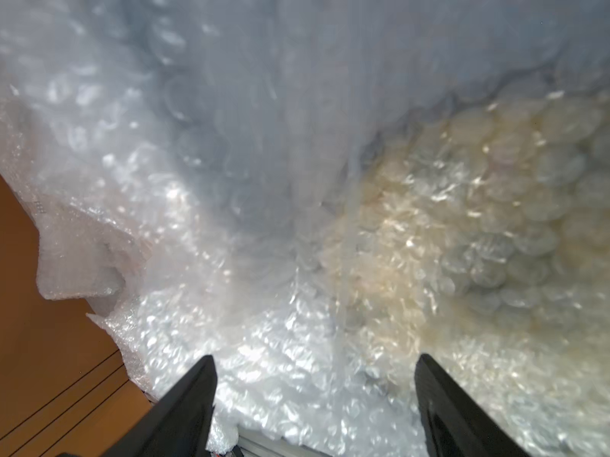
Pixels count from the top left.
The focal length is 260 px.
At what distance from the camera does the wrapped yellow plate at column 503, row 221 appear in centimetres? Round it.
roughly 9 cm
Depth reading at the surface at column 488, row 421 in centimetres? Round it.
roughly 6 cm
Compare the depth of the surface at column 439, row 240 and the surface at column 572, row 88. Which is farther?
the surface at column 439, row 240
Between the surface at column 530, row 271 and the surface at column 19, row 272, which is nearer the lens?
the surface at column 530, row 271
